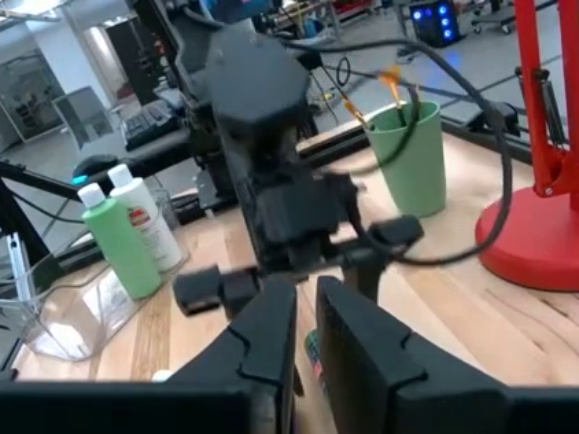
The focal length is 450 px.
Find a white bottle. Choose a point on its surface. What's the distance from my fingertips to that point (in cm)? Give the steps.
Where the fingertips would meet: pixel (310, 293), depth ≈ 10.9 cm
White bottle: pixel (132, 194), depth ≈ 59.9 cm
Ahead = object depth − fingertip depth = 59.9 − 10.9 = 49.0 cm
Right of the fingertips ≈ -19.2 cm
Down from the fingertips ≈ -5.0 cm
Distance = √(ahead² + right² + down²) = √(49.0² + (-19.2)² + (-5.0)²) = 52.9 cm
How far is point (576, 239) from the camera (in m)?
0.379
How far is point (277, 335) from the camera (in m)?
0.073
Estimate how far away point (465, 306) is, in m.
0.397
